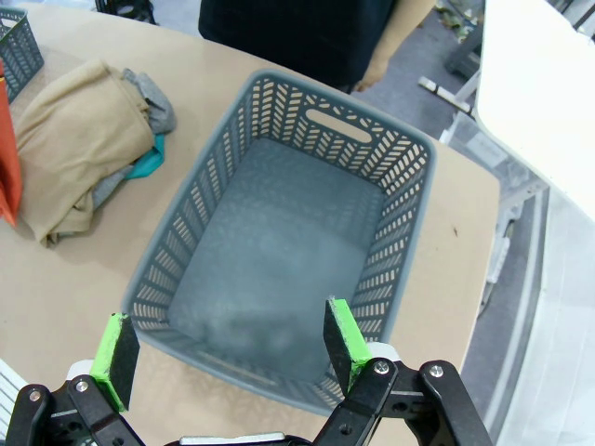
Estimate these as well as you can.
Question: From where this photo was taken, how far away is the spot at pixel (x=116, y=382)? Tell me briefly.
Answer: Maybe 9.2 centimeters.

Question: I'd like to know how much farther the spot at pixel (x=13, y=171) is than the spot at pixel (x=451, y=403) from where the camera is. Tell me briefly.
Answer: Something like 20.7 centimeters.

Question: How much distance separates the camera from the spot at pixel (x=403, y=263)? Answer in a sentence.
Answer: It's roughly 29.7 centimeters from the lens.

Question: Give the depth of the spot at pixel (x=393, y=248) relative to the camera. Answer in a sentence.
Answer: The depth is 33.6 centimeters.

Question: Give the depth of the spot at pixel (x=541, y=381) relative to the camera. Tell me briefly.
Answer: Close to 108.4 centimeters.

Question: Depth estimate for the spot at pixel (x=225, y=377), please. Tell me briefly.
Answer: 24.1 centimeters from the camera.

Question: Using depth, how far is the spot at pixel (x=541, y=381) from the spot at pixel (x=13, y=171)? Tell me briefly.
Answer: Estimated: 175.4 centimeters.

